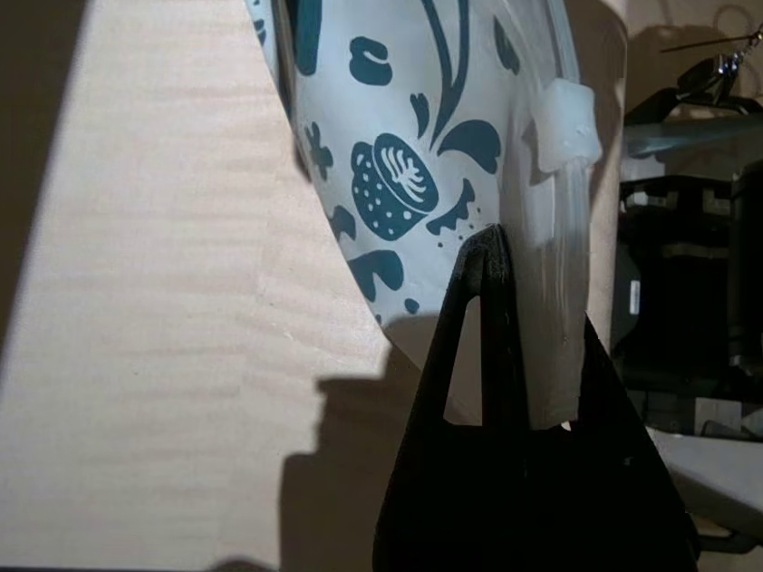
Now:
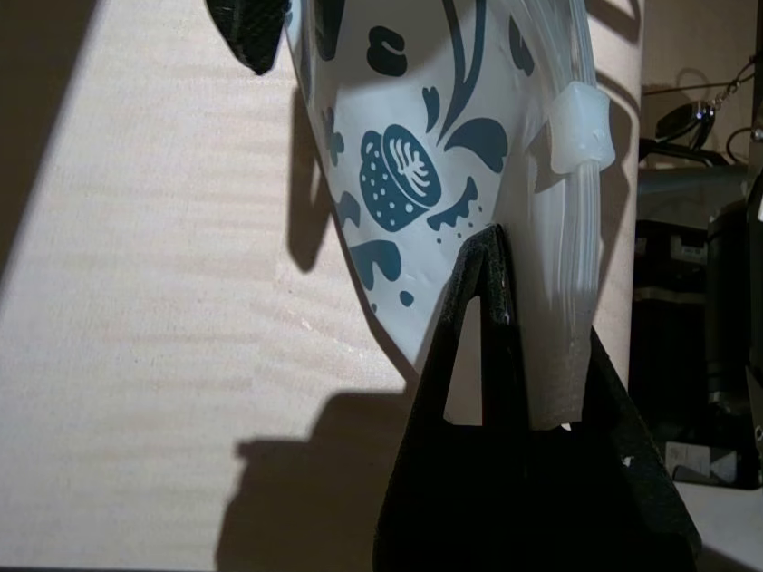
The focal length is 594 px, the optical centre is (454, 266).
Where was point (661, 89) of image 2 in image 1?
[697, 30]
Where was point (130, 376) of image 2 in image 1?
[131, 387]
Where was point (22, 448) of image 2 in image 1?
[42, 453]
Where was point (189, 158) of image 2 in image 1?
[173, 179]
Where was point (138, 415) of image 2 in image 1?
[140, 422]
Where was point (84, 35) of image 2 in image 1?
[70, 65]
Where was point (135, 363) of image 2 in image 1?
[135, 376]
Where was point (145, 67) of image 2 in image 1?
[128, 93]
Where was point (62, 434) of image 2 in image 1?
[76, 441]
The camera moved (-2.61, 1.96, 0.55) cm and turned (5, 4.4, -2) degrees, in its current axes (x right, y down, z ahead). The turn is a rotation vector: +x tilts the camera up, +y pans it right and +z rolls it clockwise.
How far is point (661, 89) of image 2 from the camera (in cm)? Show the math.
In image 1: (697, 30)
Lens distortion: small
With the camera's turn undone = (697, 30) rotated by (-5, -4.4, 2) degrees = (646, 101)
Parallax in x = 646 − 661 = -15 px
Pixels from centre = 646 − 454 = 192 px
Depth = (focal length × move right − pixels from centre × move ahead) ÷ parallax = (594 × (-2.61) − 192 × 0.55) ÷ (-15) = (-1550.34 − 105.6) ÷ (-15) = -1655.94 ÷ (-15) = 110.4 cm
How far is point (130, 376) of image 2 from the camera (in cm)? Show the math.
In image 1: (131, 387)
Lens distortion: small
With the camera's turn undone = (131, 387) rotated by (-5, -4.4, 2) degrees = (56, 436)
Parallax in x = 56 − 130 = -74 px
Pixels from centre = 56 − 454 = -398 px
Depth = (focal length × move right − pixels from centre × move ahead) ÷ parallax = (594 × (-2.61) − (-398) × 0.55) ÷ (-74) = (-1550.34 − (-218.9)) ÷ (-74) = -1331.44 ÷ (-74) = 18.0 cm
